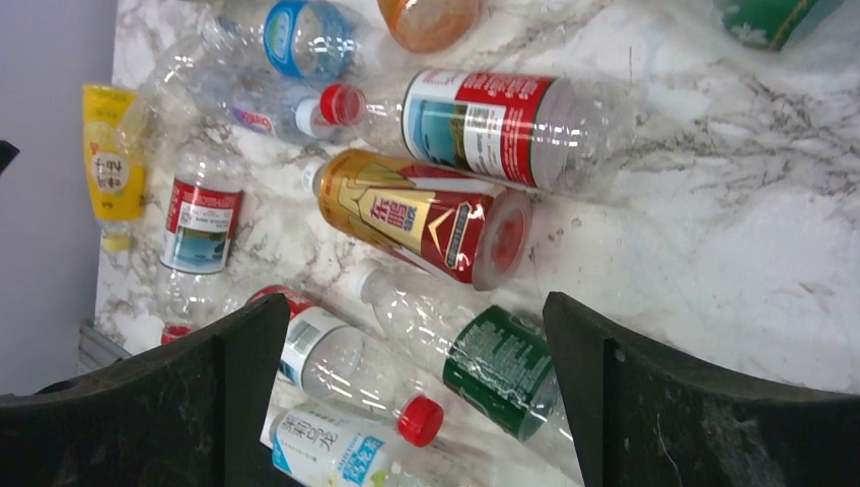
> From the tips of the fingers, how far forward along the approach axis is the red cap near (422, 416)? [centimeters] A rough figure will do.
2 centimeters.
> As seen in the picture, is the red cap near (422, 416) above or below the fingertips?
Below.
